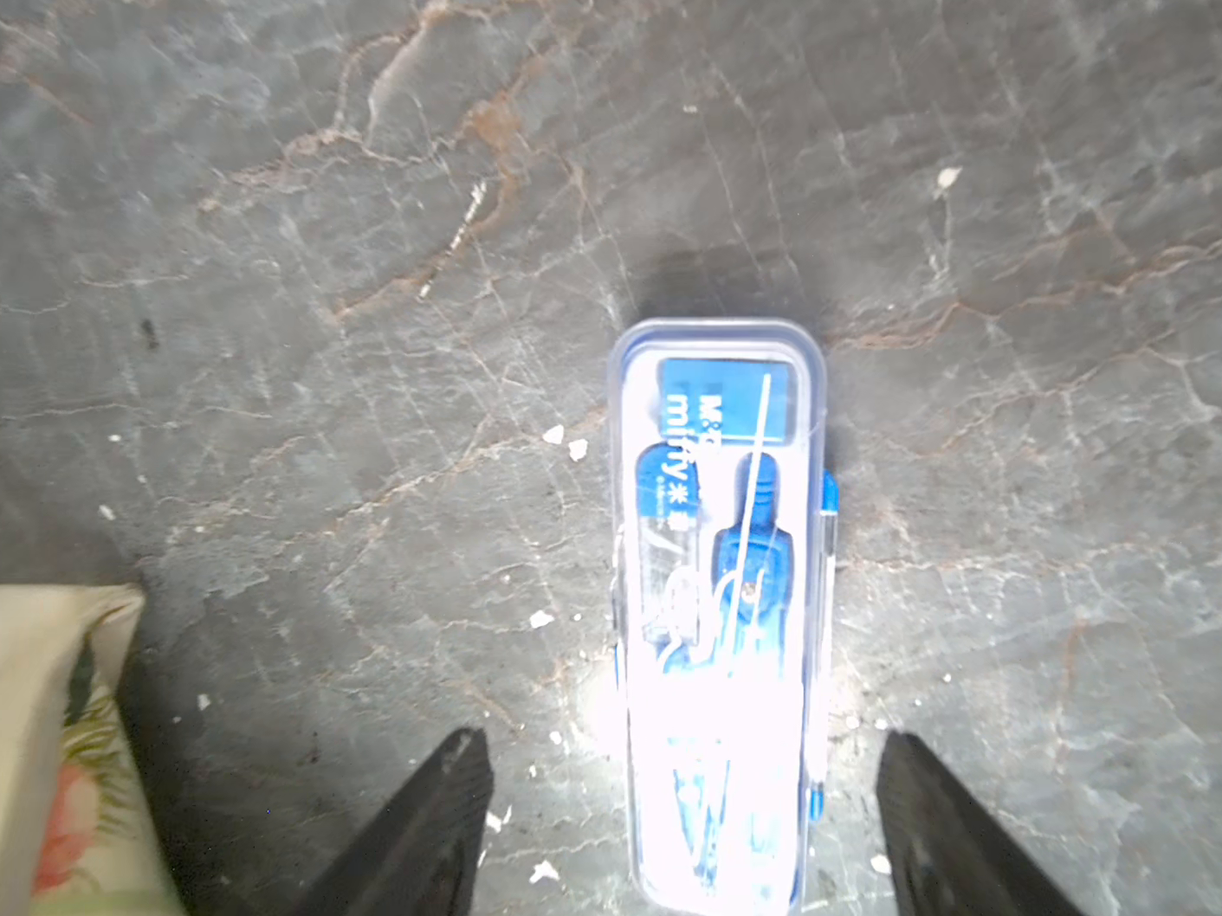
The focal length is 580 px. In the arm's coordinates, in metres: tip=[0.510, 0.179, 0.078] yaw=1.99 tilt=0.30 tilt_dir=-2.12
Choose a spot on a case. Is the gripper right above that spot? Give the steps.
Case: pixel (725, 493)
Where the gripper would land: (735, 603)
Gap right in the image: about -0.003 m
Gap up in the image: about 0.027 m
Image right, in the arm's axes = (cos(yaw), sin(yaw)) = (cos(1.99), sin(1.99)) = (-0.407, 0.913)
Image up, in the arm's axes = (-sin(yaw), cos(yaw)) = (-0.913, -0.407)
Move = gap right * image right + gap up * image up = -0.003 * (-0.407, 0.913) + 0.027 * (-0.913, -0.407) = (-0.023, -0.014) m
New position = tip + move = (0.510, 0.179) + (-0.023, -0.014) = (0.487, 0.165) m
Distance to move = sqrt((-0.023)^2 + (-0.014)^2) = 0.027 m
Lined up (within 0.02 m)? 0.027 >= 0.02, so no
